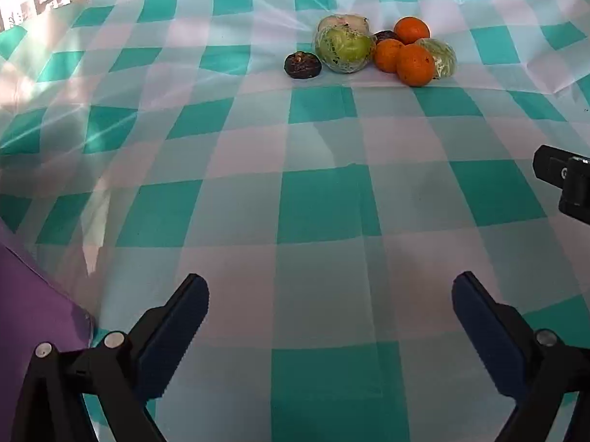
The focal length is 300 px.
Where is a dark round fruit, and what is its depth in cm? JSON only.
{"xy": [302, 64], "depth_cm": 28.4}
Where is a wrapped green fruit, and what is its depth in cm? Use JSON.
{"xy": [345, 50], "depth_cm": 26.3}
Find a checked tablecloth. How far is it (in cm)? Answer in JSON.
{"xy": [333, 214], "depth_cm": 17.0}
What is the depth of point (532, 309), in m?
0.12
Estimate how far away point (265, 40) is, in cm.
33.5
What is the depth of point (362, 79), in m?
0.28
